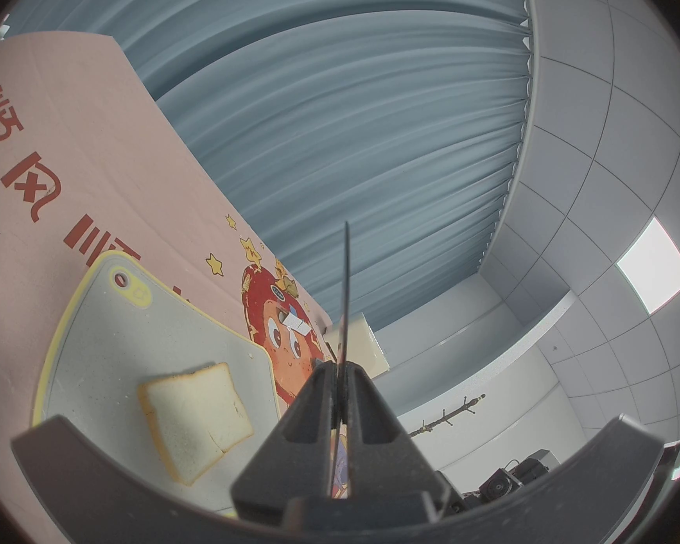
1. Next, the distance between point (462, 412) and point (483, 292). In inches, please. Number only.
71.7
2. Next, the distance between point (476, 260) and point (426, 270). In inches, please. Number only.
46.9
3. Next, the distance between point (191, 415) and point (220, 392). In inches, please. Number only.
1.7
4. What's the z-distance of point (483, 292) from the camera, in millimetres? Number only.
2892
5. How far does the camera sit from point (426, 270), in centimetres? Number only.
224.1
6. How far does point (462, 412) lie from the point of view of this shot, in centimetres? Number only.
205.6
